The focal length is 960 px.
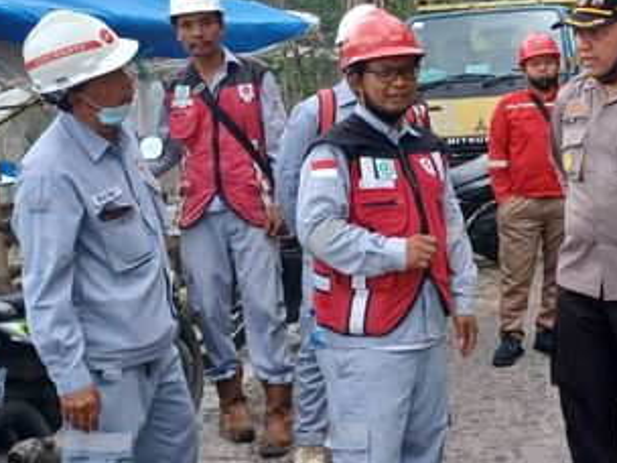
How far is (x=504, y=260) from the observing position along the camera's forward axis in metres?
5.50

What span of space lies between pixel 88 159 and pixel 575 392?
1734 millimetres

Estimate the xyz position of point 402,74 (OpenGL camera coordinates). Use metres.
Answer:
(0.29, 0.48, -2.90)

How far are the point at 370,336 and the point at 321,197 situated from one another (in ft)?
1.45

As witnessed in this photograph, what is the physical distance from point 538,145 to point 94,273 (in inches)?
116

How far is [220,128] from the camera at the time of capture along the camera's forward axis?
15.4ft

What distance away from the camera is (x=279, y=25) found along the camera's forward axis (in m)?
9.75

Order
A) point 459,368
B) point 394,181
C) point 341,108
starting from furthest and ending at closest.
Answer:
point 459,368 → point 341,108 → point 394,181

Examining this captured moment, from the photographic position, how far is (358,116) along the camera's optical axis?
300cm

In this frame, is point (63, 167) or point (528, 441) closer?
point (63, 167)

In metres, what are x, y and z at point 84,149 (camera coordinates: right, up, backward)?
(-0.67, 0.25, -3.11)

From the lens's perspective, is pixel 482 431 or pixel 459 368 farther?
pixel 459 368

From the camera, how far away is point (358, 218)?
2.97 m

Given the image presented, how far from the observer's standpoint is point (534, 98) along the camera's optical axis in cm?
529

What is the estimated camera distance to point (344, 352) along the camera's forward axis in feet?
9.74

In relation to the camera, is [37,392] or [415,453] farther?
[37,392]

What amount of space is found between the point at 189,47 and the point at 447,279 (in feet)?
7.40

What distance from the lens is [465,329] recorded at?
322cm

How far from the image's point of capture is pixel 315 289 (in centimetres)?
308

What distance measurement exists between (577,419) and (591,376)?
164 mm

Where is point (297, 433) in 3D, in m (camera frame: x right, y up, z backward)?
(-0.04, -0.88, -4.27)

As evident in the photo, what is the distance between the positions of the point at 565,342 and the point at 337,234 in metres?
0.90

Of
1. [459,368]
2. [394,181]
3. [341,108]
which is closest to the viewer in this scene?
[394,181]
